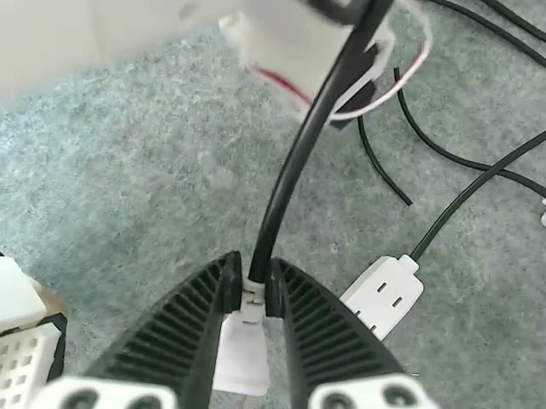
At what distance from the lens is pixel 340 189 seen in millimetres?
244

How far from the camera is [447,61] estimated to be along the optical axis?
254 mm

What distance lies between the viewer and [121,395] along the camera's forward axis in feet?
0.232

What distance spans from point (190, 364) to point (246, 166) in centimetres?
17.3

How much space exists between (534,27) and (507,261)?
15.6cm

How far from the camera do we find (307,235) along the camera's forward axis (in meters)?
0.240

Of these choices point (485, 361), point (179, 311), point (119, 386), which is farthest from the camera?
point (485, 361)

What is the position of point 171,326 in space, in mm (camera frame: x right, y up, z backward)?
(-26, -29, -92)

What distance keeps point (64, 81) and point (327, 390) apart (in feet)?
0.846

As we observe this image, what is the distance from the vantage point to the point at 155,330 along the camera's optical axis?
0.091 meters

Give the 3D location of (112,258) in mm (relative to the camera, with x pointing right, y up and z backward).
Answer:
(-104, -33, -238)

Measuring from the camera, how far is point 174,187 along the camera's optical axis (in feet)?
0.798

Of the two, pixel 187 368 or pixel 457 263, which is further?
pixel 457 263

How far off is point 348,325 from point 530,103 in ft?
0.770

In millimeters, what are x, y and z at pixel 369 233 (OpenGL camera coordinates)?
(55, -18, -241)

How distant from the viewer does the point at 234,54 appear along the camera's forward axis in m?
0.253

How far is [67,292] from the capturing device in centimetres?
23.6

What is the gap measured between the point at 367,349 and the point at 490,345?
189 mm

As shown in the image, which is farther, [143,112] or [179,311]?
[143,112]

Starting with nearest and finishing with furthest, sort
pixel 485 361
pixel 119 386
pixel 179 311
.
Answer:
pixel 119 386, pixel 179 311, pixel 485 361

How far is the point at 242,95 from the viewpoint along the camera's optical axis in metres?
0.250

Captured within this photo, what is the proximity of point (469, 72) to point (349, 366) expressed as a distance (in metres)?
0.236

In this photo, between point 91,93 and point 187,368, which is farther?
point 91,93
